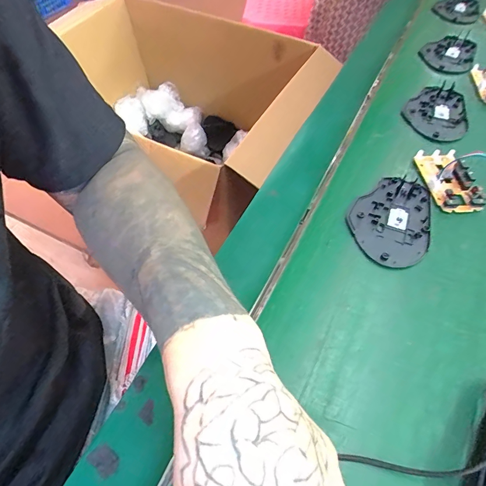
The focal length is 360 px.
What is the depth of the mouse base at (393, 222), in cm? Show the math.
Endpoints: (388, 177), (388, 268)
Actual span ≈ 8.6 cm
Span in the image = 268 - 177 = 91 px
Depth = focal length * actual span / span in the image = 360 * 8.6 / 91 = 34.0 cm
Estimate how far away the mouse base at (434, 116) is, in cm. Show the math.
Endpoints: (400, 112), (466, 112)
Actual span ≈ 8.3 cm
Span in the image = 466 - 400 = 66 px
Depth = focal length * actual span / span in the image = 360 * 8.3 / 66 = 45.3 cm
